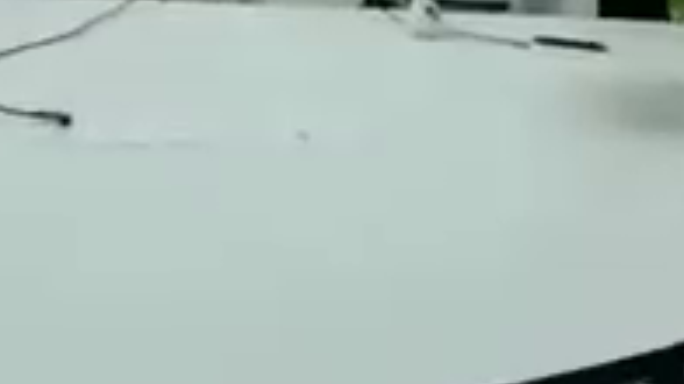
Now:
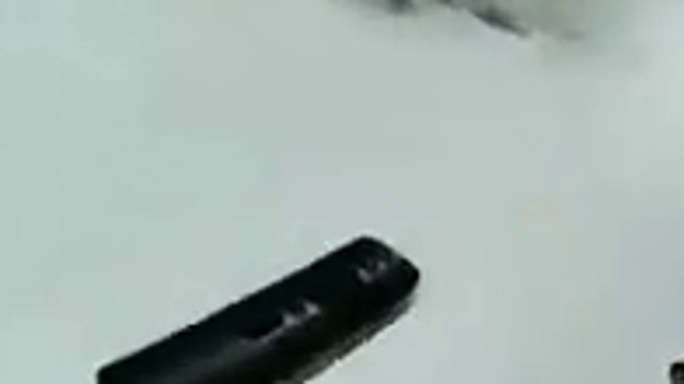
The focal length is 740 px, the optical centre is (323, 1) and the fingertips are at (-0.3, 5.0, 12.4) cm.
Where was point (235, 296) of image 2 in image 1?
[579, 366]
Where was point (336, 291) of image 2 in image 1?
[665, 374]
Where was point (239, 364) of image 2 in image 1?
out of view
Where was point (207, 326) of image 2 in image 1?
[550, 382]
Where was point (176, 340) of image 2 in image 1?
out of view
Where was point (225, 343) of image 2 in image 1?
out of view
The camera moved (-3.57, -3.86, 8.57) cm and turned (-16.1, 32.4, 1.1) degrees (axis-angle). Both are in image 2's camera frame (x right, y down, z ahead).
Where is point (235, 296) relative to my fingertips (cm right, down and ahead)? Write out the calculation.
Same point in image 1: (579, 366)
Lens distortion: too large to triangulate
Depth by eye ~ 29.2 cm
Right of the camera ~ -3.7 cm
Down from the camera ~ 12.4 cm
Offset = (right, down, depth) - fingertips = (-3.7, 12.4, 29.2) - (-0.3, 5.0, 12.4) = (-3.4, 7.4, 16.8) cm
If I closed now, would that point be between the fingertips? no
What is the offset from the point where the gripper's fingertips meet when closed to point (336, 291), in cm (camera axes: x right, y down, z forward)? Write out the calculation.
Same point in image 1: (665, 374)
Lens distortion: too large to triangulate
Depth by eye ~ 28.7 cm
Right of the camera ~ 0.5 cm
Down from the camera ~ 11.9 cm
Offset = (right, down, depth) - fingertips = (0.5, 11.9, 28.7) - (-0.3, 5.0, 12.4) = (0.8, 6.9, 16.3) cm
If I closed now, would that point be between the fingertips? no
